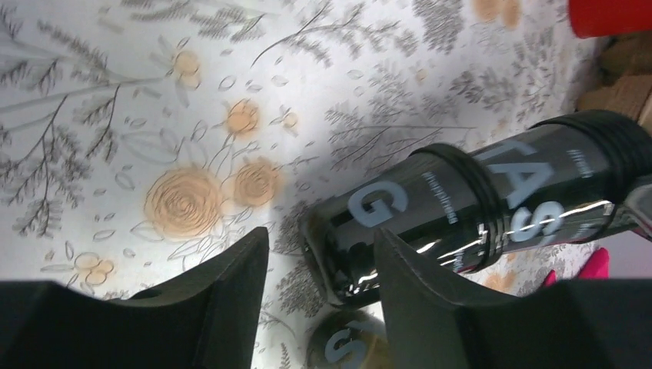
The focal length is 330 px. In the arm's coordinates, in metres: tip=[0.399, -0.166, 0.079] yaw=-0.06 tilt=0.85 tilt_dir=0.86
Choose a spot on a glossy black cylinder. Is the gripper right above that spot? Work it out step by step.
Glossy black cylinder: pixel (523, 195)
Going straight down, the gripper lands at: (262, 198)
Gap right in the picture ≈ 0.115 m
Gap up in the picture ≈ 0.006 m
Picture right, in the arm's axes = (cos(yaw), sin(yaw)) = (cos(-0.06), sin(-0.06)) = (0.998, -0.060)
Picture up, in the arm's axes = (-sin(yaw), cos(yaw)) = (0.060, 0.998)
Move = gap right × picture right + gap up × picture up = 0.115 × (0.998, -0.060) + 0.006 × (0.060, 0.998) = (0.115, -0.001) m
New position = tip + move = (0.399, -0.166) + (0.115, -0.001) = (0.514, -0.167) m
Distance to move = √(0.115² + (-0.001)²) = 0.115 m
Lined up (within 0.02 m)? 0.115 ≥ 0.02, so no
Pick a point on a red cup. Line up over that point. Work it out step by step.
Red cup: pixel (600, 17)
Going straight down, the gripper lands at: (262, 198)
Gap right in the picture ≈ 0.370 m
Gap up in the picture ≈ 0.150 m
Picture right, in the arm's axes = (cos(yaw), sin(yaw)) = (cos(-0.06), sin(-0.06)) = (0.998, -0.060)
Picture up, in the arm's axes = (-sin(yaw), cos(yaw)) = (0.060, 0.998)
Move = gap right × picture right + gap up × picture up = 0.370 × (0.998, -0.060) + 0.150 × (0.060, 0.998) = (0.378, 0.128) m
New position = tip + move = (0.399, -0.166) + (0.378, 0.128) = (0.777, -0.038) m
Distance to move = √(0.378² + 0.128²) = 0.399 m
Lined up already (within 0.02 m)? 0.399 ≥ 0.02, so no
